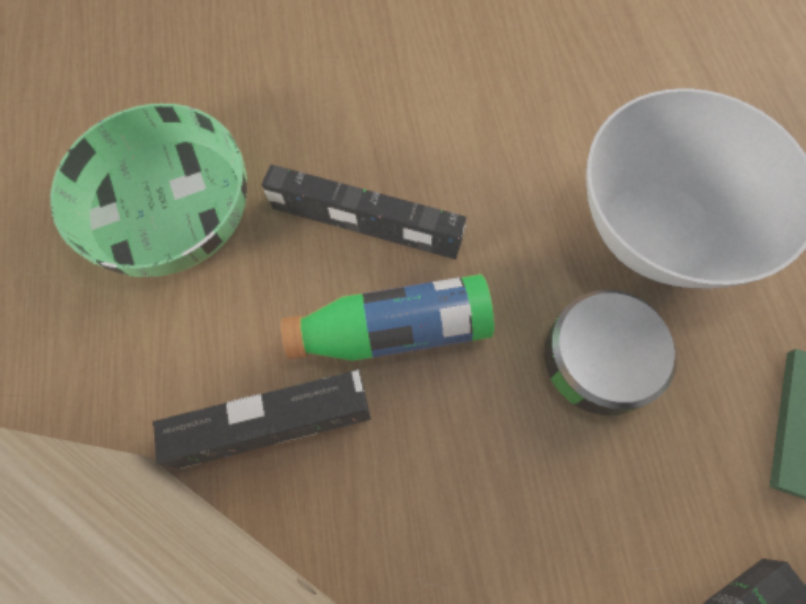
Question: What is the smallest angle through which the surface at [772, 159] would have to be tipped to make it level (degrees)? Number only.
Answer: 70

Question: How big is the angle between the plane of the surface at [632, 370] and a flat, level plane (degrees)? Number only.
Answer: 0

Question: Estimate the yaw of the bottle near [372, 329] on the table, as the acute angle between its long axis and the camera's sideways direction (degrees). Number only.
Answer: 10

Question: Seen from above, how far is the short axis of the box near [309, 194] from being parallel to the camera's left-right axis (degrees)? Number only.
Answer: 70

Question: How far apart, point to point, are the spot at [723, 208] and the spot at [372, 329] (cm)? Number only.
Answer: 29.3

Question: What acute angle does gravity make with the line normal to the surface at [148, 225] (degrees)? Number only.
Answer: 0

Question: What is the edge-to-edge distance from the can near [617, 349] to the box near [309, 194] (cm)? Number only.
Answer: 8.9

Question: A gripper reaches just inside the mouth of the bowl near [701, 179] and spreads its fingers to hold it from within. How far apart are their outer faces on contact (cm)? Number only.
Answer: 14.9

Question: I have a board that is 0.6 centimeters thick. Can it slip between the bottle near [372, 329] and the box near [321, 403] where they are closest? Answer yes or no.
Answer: Yes.

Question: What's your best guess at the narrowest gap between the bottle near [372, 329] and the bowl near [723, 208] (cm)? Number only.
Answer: 8.6

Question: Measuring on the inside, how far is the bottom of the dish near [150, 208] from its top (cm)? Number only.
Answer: 3.4

